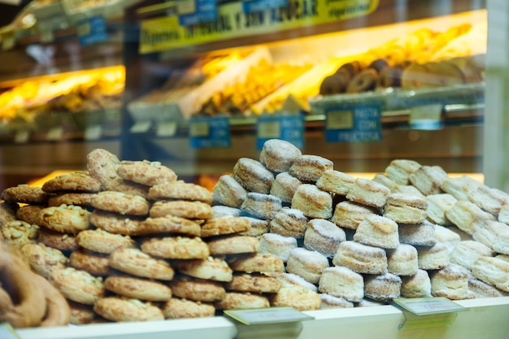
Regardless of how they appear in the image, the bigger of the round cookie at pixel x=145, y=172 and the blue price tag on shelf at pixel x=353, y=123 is the blue price tag on shelf.
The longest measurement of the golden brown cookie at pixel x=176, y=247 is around 7.2 cm.
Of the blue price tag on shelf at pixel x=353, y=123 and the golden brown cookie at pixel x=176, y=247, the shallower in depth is the golden brown cookie.
